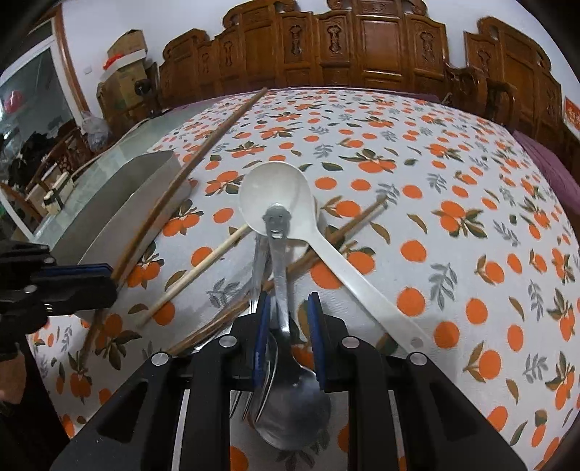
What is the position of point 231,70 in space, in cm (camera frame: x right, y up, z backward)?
(-37.9, 114.5, -110.6)

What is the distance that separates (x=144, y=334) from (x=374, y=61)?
4.247ft

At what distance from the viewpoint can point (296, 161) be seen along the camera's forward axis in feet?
0.821

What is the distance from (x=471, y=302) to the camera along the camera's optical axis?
11.4 cm

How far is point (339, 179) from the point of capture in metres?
0.216

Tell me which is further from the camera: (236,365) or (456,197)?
(456,197)

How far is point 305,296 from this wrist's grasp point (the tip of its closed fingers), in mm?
18

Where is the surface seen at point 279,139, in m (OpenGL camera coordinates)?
(-0.014, 0.153, -0.300)

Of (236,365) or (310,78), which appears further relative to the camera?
(310,78)

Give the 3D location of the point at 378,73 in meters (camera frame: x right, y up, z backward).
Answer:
(0.449, 0.859, -0.804)

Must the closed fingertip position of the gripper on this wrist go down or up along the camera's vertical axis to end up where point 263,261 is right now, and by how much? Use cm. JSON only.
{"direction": "up", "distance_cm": 2.4}

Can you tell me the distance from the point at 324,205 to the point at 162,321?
168 mm

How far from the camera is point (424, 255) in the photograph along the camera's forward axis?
0.146m

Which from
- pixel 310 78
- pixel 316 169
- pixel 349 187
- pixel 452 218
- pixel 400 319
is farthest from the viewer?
pixel 310 78

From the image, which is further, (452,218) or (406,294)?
(452,218)

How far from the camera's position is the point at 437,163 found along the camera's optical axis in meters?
0.216

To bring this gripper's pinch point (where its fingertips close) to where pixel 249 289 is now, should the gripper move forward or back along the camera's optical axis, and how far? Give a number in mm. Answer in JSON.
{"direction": "forward", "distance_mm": 24}

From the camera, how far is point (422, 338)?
0.098 metres

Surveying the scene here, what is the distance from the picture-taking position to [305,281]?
150 mm

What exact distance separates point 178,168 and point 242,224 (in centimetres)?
10.9

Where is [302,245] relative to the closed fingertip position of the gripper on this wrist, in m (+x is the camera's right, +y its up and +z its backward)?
(0.008, 0.036, -0.029)

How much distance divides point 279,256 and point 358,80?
1.177m

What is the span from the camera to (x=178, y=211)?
0.753ft

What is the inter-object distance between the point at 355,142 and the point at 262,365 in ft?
0.916

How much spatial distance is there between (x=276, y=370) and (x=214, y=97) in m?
1.701

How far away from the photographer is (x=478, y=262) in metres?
0.131

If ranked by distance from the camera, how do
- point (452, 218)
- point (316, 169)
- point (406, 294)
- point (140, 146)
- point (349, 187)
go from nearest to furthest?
point (406, 294) < point (452, 218) < point (349, 187) < point (316, 169) < point (140, 146)
